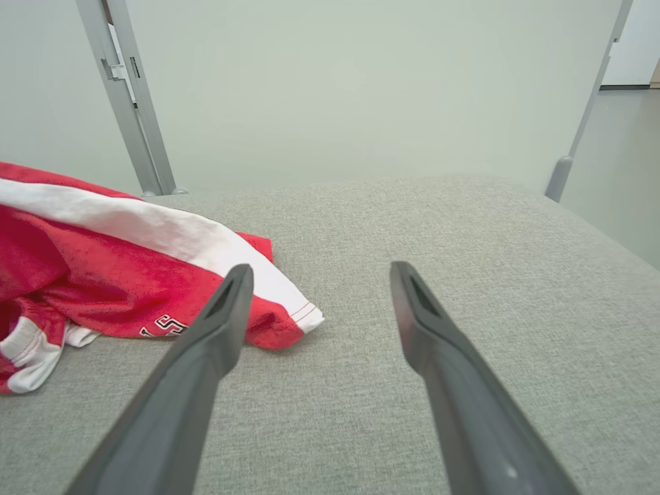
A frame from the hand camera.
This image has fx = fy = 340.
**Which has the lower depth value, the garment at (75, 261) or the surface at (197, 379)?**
surface at (197, 379)

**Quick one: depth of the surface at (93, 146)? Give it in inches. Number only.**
25.7

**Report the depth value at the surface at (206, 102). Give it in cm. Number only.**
65.2

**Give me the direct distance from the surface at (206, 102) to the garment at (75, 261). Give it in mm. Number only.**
544

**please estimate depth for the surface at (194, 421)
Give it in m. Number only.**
0.064

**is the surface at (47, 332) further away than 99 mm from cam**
yes

